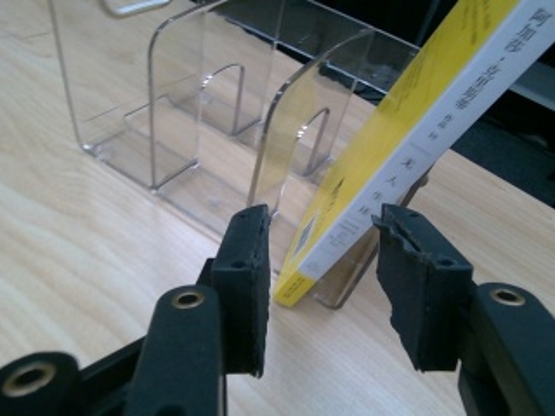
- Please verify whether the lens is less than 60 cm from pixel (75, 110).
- Yes.
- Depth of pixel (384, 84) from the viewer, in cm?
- Estimated at 28 cm.
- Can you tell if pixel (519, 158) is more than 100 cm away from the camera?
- Yes.
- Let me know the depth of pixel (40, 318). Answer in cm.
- The depth is 21 cm.
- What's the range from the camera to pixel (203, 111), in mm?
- The camera is 376 mm from pixel (203, 111).
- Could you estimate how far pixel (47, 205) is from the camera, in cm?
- Looks like 26 cm.
